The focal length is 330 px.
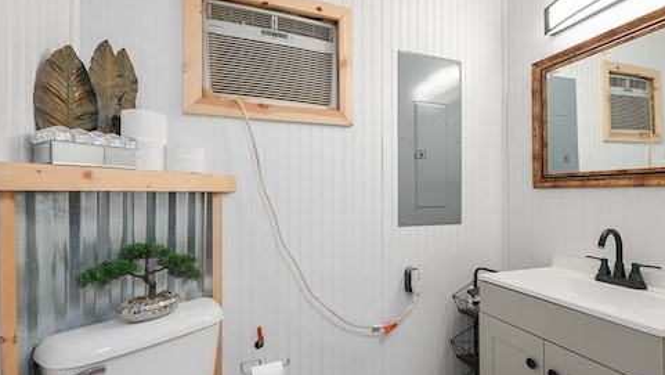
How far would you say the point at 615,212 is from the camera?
1.27 meters

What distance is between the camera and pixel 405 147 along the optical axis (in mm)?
1608

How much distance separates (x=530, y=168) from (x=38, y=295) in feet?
6.66

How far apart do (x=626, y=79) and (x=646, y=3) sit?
266mm

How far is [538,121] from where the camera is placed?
1590mm

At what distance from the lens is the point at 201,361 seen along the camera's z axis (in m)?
1.08

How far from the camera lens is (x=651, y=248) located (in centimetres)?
115

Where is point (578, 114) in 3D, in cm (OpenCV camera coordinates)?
(110, -32, 143)

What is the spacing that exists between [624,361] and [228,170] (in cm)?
142

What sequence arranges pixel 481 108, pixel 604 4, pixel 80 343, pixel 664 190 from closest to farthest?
1. pixel 80 343
2. pixel 664 190
3. pixel 604 4
4. pixel 481 108

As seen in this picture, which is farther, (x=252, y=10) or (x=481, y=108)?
(x=481, y=108)

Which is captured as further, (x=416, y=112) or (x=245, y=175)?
(x=416, y=112)

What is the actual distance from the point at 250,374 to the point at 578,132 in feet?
5.56

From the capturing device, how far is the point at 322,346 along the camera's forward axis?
145cm

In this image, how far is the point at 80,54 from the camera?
3.90ft

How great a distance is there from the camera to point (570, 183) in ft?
4.70

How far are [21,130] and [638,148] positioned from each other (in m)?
2.02

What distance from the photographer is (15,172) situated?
85cm

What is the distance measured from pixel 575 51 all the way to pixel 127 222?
76.4 inches

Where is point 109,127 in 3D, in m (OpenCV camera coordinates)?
(-0.73, -0.19, 1.12)

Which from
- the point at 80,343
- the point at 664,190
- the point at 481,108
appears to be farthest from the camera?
the point at 481,108

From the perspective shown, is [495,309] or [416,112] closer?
[495,309]

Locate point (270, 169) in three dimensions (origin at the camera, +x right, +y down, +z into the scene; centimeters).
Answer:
(-26, -7, 140)
